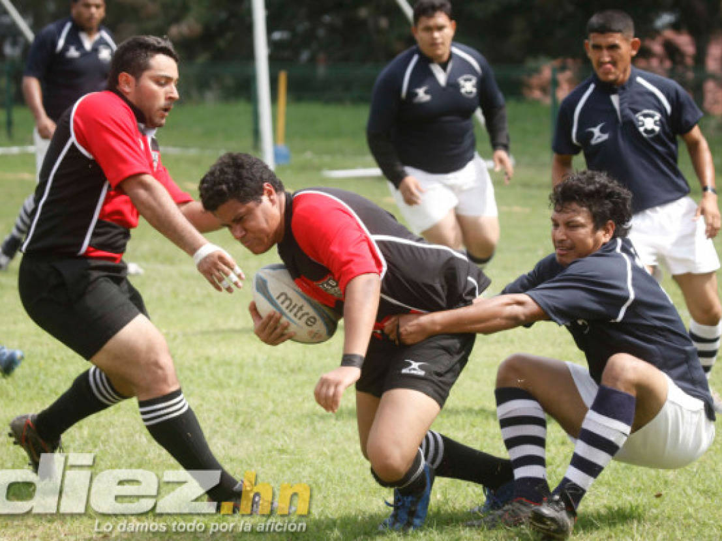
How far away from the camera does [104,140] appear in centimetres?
814

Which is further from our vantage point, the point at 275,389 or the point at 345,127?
the point at 345,127

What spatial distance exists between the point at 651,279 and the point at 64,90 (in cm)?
1159

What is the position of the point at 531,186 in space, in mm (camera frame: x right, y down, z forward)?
(2603, -1286, 32657)

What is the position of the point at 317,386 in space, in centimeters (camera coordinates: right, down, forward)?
(-15, 39, 731)

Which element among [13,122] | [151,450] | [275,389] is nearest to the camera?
[151,450]

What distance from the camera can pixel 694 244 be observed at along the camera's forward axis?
39.1ft

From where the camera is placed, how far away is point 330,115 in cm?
4472

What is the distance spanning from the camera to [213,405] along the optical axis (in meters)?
11.9

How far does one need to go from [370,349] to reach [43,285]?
1350 millimetres

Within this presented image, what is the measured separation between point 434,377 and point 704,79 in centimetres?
3028

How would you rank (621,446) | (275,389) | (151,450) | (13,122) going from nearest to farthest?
(621,446) → (151,450) → (275,389) → (13,122)

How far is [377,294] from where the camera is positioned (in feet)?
24.8

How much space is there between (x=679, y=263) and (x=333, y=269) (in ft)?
15.6

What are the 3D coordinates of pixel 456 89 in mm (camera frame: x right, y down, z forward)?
(685, -1293, 15321)

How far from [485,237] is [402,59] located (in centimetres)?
140

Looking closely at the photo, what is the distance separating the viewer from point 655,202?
471 inches

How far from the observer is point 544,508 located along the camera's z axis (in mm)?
7594

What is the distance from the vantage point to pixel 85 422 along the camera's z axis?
11.2 metres

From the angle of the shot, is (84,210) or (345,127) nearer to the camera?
(84,210)

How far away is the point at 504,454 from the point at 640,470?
28.0 inches

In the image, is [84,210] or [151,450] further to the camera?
[151,450]

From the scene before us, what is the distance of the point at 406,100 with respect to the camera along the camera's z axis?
49.4 ft
